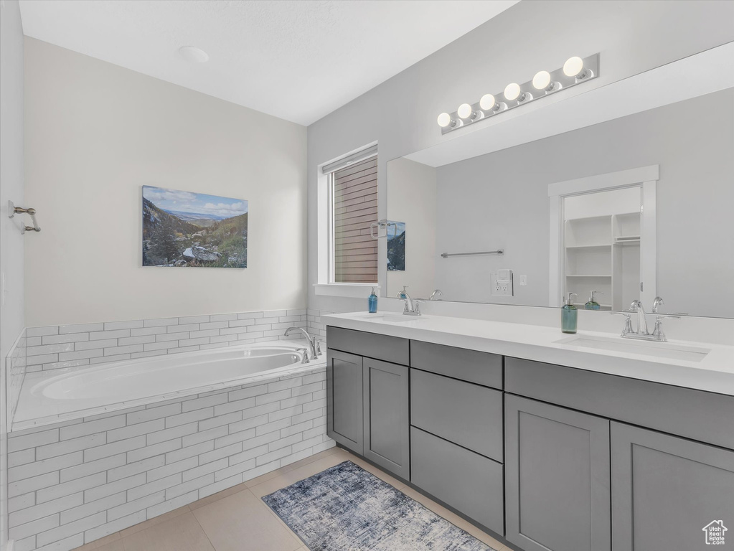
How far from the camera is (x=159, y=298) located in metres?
2.85

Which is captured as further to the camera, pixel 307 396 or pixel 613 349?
pixel 307 396

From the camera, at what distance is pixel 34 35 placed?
233 centimetres

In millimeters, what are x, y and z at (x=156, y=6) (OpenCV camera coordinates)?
(-1178, -1505, 2104)

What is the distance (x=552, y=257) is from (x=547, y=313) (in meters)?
0.30

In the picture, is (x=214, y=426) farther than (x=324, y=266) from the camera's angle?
No

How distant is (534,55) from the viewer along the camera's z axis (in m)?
2.02

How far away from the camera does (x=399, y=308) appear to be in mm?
2793

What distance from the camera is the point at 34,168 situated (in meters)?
2.34

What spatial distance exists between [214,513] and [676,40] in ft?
10.0

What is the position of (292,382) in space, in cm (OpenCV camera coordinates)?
(-48, 69, 242)

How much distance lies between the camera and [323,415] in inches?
103

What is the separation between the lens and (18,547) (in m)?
1.55

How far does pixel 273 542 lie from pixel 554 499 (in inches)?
48.7

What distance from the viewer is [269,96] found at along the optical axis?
3.12 meters

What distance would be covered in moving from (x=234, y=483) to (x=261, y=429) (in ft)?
1.03

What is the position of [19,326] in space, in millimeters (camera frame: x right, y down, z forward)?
(-1920, 279, 2072)

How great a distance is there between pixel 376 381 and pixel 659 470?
1.37 meters

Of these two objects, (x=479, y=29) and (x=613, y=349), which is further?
(x=479, y=29)

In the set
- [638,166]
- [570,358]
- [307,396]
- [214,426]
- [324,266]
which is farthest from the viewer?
[324,266]

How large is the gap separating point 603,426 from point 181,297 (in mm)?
2841

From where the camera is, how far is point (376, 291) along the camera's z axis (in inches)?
118

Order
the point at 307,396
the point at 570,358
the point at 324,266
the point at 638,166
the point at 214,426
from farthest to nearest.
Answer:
1. the point at 324,266
2. the point at 307,396
3. the point at 214,426
4. the point at 638,166
5. the point at 570,358
